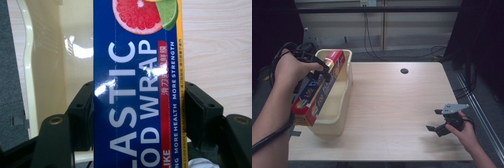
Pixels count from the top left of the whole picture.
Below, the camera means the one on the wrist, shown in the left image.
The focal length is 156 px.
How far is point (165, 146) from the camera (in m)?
0.08
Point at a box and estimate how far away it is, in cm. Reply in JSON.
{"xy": [137, 82], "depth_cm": 8.5}
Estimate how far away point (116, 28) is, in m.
0.09
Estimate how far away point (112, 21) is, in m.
0.09
